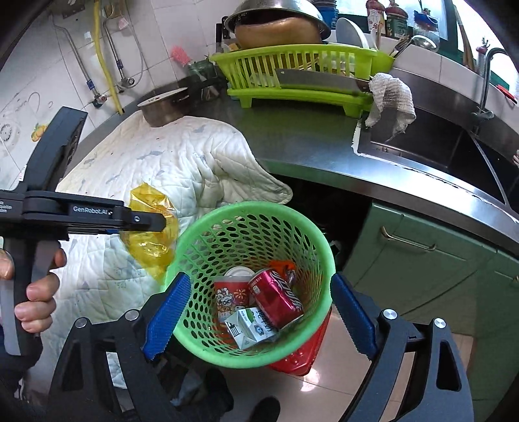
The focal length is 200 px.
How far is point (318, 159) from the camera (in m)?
0.311
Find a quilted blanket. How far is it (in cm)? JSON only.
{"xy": [169, 162], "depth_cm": 37.1}
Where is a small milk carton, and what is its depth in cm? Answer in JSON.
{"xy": [251, 328], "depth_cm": 28.8}
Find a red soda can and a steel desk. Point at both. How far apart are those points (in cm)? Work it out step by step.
Red soda can: at (276, 299), depth ~ 32.5 cm
Steel desk: at (308, 143), depth ~ 34.3 cm
Difference in the image plane ~ 28.5 cm
Depth difference = 34.3 - 32.5 = 1.8 cm
Distance = sqrt(difference in the image plane**2 + depth difference**2) = sqrt(28.5**2 + 1.8**2) = 28.6 cm
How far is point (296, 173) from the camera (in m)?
0.324
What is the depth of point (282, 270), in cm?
39.4
